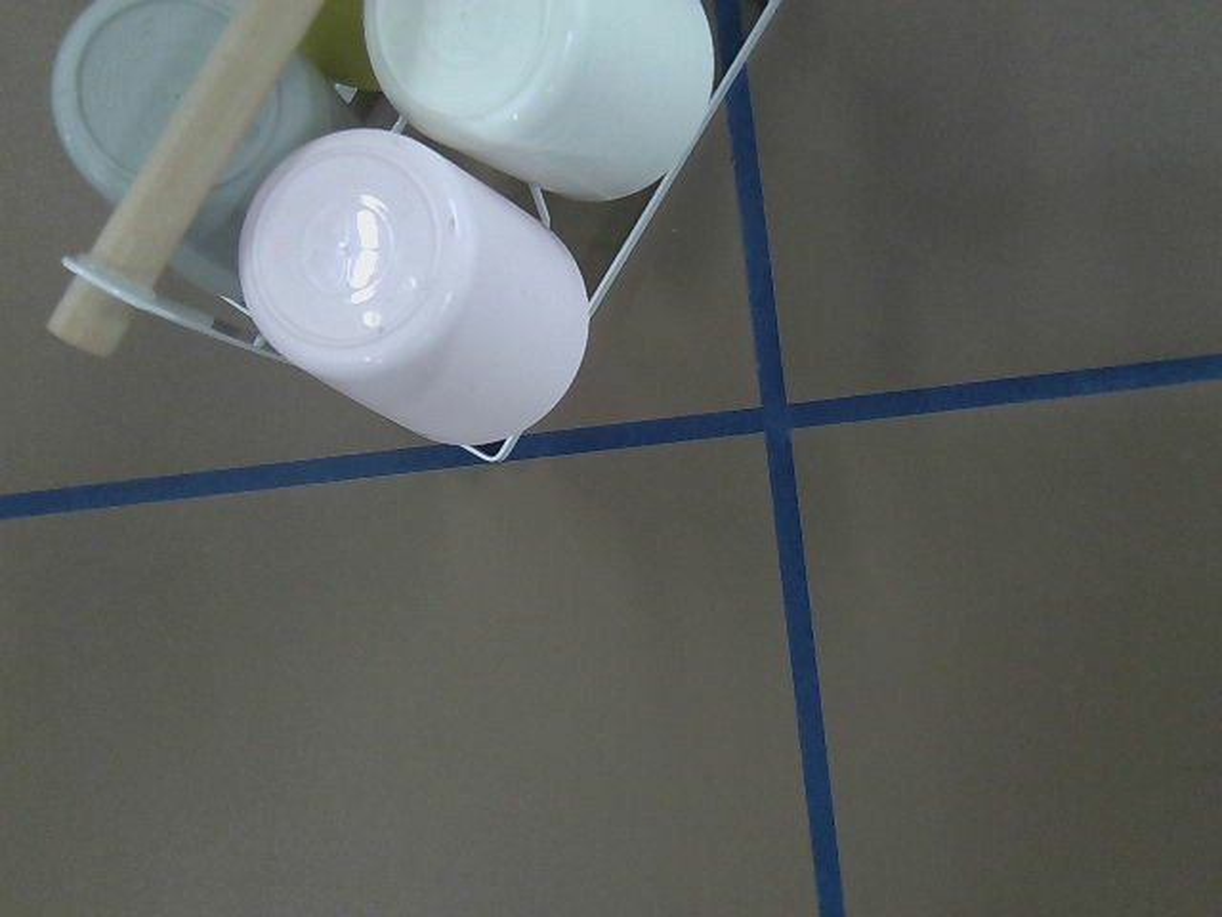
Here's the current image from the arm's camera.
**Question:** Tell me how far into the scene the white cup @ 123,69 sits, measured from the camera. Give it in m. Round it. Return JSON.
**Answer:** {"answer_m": 0.21}

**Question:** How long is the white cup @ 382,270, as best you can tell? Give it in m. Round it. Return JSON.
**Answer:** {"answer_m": 0.10}

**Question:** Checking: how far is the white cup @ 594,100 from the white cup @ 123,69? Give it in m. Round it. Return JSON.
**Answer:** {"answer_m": 0.11}

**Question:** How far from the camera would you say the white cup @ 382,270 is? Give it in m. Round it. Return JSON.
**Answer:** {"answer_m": 0.20}

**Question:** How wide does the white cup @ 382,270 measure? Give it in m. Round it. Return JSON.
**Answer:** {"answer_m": 0.06}

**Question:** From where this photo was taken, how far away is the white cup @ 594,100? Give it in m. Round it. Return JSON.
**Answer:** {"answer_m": 0.22}

